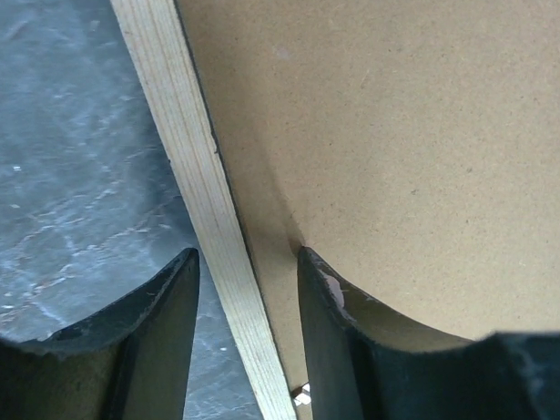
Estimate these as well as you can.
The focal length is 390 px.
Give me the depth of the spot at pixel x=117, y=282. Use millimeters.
Approximately 160 mm.

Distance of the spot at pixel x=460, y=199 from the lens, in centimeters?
Somewhere near 16 cm.

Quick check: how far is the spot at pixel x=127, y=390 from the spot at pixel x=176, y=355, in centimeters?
The distance is about 4 cm.

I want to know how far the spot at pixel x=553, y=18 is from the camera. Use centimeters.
It's roughly 13 cm from the lens.

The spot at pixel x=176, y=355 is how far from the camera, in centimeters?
Somewhere near 10 cm.

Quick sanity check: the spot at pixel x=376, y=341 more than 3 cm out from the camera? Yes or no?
yes

